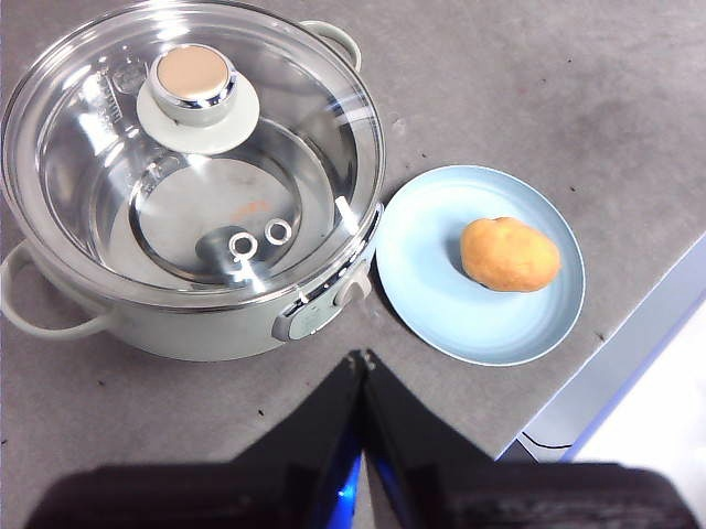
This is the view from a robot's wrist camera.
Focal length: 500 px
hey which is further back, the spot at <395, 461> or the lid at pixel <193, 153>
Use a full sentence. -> Of the spot at <395, 461> and the lid at pixel <193, 153>, the one with the larger depth is the lid at pixel <193, 153>.
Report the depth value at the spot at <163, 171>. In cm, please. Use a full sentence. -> In this image, the depth of the spot at <163, 171> is roughly 42.3cm.
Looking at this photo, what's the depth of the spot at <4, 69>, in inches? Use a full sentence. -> The depth of the spot at <4, 69> is 19.0in.
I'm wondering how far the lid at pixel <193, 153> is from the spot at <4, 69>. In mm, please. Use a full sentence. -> distance from the spot at <4, 69> to the lid at pixel <193, 153> is roughly 334mm
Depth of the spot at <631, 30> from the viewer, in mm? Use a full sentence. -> The spot at <631, 30> is at a depth of 656mm.
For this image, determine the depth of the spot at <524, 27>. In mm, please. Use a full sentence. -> From where the picture was taken, the spot at <524, 27> is about 626mm away.
